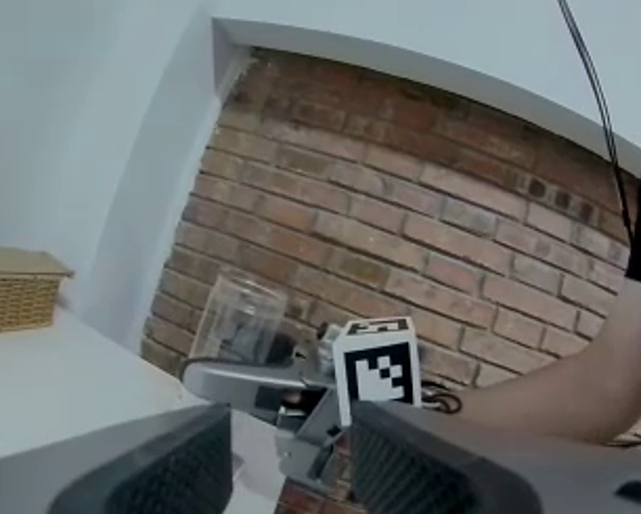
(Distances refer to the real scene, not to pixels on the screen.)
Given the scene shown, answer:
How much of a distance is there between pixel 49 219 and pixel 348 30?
67.2cm

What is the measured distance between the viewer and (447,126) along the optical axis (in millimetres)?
627

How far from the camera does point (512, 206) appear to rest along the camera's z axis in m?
0.606

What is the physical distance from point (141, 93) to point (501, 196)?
733 mm

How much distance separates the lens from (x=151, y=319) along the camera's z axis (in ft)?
2.189

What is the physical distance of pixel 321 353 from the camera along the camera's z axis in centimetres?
25.6

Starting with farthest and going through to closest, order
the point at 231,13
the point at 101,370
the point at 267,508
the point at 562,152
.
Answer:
the point at 562,152 > the point at 231,13 > the point at 101,370 > the point at 267,508

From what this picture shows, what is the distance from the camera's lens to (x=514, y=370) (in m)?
0.586

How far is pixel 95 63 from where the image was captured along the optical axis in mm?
469

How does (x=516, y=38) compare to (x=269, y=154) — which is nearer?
(x=516, y=38)

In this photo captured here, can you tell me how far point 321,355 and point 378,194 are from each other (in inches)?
17.67

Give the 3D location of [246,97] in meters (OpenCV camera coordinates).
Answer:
(-0.169, -0.372, 0.676)

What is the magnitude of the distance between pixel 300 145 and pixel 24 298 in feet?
1.892

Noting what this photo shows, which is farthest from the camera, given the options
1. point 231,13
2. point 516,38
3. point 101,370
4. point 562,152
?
point 562,152

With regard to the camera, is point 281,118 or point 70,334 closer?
point 70,334

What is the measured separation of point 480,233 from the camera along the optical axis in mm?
610

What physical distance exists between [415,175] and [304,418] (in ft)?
1.745

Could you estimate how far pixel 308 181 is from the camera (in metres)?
0.650

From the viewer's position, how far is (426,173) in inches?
24.69

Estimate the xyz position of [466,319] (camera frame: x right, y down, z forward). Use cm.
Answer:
(29.2, 12.5, 60.3)

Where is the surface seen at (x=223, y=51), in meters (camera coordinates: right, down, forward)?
(-0.213, -0.464, 0.617)

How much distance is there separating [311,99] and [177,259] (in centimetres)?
46.7

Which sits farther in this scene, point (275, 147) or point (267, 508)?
point (275, 147)
